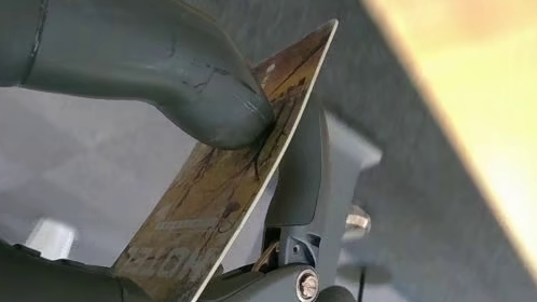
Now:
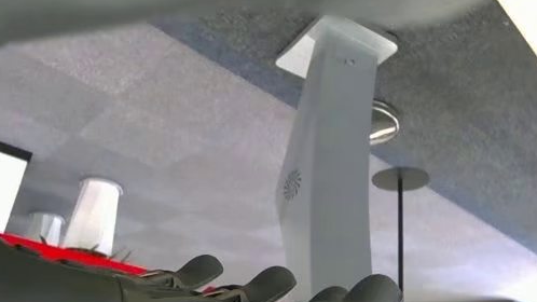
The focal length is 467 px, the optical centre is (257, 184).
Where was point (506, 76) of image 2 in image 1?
[480, 201]
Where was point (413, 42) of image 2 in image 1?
[398, 155]
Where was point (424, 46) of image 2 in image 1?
[408, 161]
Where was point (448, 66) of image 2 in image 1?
[426, 182]
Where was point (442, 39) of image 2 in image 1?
[425, 158]
